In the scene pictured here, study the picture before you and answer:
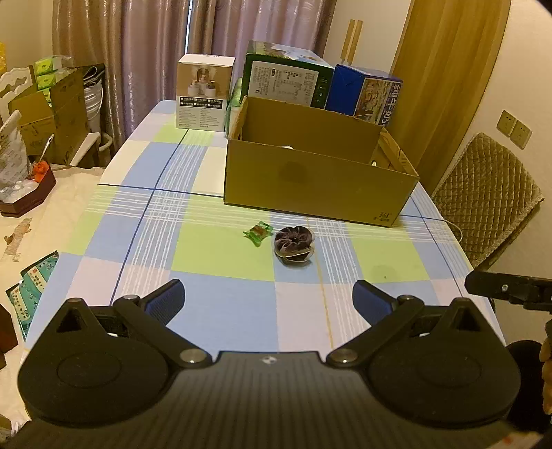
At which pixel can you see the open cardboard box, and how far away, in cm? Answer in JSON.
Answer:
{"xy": [317, 187], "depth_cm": 42.3}

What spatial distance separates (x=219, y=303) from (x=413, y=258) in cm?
36.7

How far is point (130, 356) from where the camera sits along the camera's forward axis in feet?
0.176

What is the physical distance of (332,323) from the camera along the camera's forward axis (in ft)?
1.062

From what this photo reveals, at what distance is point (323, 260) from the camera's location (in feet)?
1.323

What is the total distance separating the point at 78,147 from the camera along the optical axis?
3.373 ft

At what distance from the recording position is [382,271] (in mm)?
405

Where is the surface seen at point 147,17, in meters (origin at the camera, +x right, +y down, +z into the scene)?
(-0.724, -1.200, 1.039)

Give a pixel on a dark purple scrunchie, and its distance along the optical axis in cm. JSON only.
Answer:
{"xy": [293, 241], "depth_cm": 38.6}

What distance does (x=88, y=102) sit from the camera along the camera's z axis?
1.088m

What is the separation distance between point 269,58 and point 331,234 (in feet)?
1.306

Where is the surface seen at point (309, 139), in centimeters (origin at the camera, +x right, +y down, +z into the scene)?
(9.5, -19.0, 58.5)

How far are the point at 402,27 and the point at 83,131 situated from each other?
1.548m

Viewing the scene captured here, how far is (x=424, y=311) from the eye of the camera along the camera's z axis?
0.079 meters

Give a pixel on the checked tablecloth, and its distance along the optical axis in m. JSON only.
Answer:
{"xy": [221, 256], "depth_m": 0.377}

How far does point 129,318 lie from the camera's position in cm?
7.4

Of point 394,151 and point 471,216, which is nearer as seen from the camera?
point 394,151

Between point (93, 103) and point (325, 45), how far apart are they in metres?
1.444

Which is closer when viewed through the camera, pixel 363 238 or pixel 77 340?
pixel 77 340

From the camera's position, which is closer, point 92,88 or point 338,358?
point 338,358
